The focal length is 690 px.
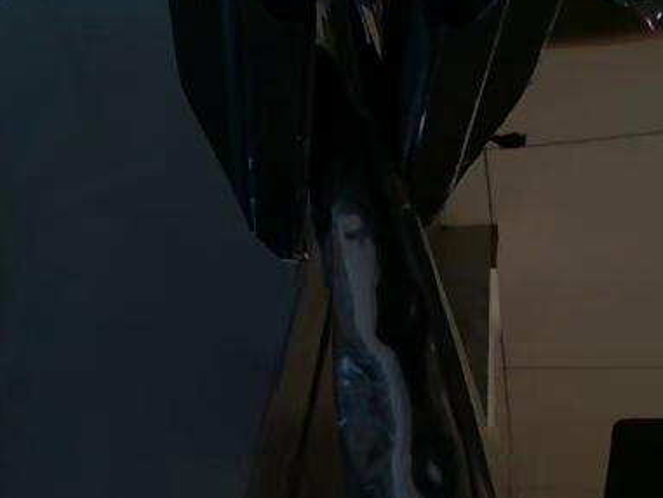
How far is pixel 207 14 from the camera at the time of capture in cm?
6.6

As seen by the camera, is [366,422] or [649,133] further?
[649,133]

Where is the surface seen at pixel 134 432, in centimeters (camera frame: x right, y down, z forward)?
(-9.8, 9.1, 32.8)

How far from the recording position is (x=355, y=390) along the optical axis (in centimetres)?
6.6

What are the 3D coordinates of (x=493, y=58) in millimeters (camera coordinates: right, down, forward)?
(16, -19, 73)

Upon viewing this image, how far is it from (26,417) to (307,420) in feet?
0.49

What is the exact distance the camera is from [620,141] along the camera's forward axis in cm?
88.2

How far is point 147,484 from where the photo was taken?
307 mm

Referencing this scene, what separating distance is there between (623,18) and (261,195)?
0.64 m

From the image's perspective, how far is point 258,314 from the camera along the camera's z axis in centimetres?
36.3

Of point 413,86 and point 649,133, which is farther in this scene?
point 649,133

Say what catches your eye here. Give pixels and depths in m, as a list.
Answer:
- long silver metal broom pole [406,420]: 0.062 m

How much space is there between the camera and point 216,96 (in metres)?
0.07

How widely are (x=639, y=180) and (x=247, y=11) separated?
940 millimetres

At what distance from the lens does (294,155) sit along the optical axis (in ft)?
0.25

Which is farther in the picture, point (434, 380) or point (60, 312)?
point (60, 312)

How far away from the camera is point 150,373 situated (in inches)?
13.82

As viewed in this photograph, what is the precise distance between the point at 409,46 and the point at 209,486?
0.27 meters
